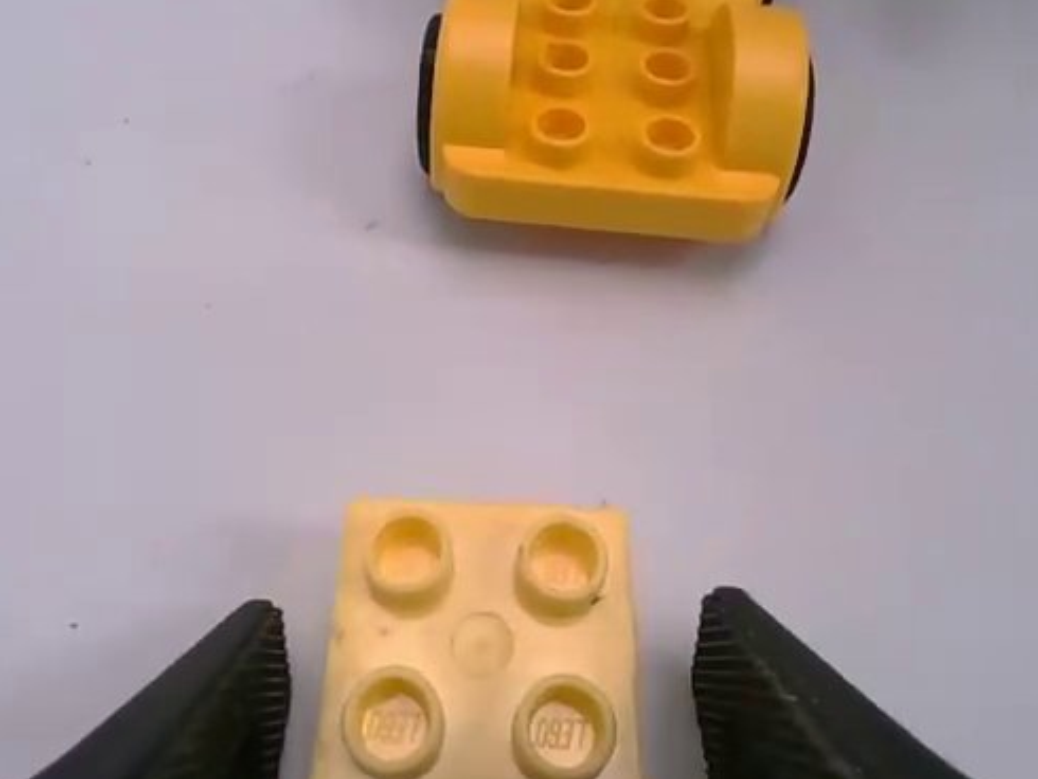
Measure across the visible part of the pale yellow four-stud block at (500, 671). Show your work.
True span ≈ 3.1 cm
Endpoints: (325, 671), (634, 671)
Span in the image = 634 - 325 = 309 px
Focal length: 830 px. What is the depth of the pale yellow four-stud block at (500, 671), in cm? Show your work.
Depth = focal length * true span / span in the image = 830 * 3.1 / 309 = 8.3 cm
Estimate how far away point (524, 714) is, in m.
0.078
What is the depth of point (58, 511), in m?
0.112
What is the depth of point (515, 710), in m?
0.079
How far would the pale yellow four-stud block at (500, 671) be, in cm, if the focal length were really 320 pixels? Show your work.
Depth = focal length * true span / span in the image = 320 * 3.1 / 309 = 3.2 cm
